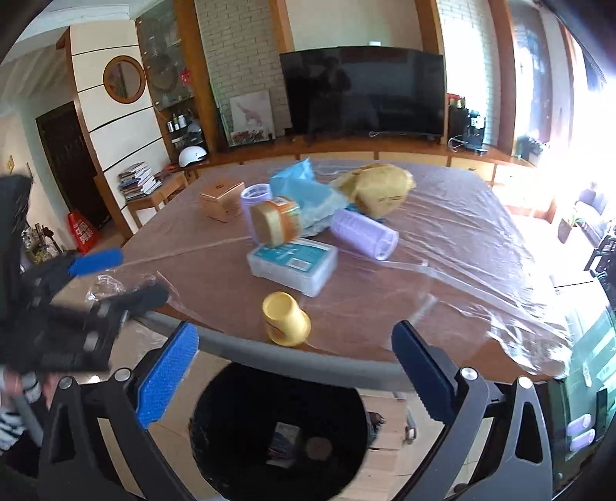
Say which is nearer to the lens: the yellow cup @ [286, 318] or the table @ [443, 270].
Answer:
yellow cup
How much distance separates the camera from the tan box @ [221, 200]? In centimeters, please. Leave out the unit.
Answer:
34.8
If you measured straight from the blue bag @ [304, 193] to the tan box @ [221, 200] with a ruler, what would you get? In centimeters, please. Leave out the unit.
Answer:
13.7
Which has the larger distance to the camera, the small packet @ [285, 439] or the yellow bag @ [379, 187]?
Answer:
small packet
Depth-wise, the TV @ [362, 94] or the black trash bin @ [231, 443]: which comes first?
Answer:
black trash bin
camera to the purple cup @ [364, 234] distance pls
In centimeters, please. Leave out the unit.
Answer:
24.1
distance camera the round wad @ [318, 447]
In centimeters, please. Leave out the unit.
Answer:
35.9
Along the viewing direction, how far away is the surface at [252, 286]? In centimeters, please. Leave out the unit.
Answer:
25.2
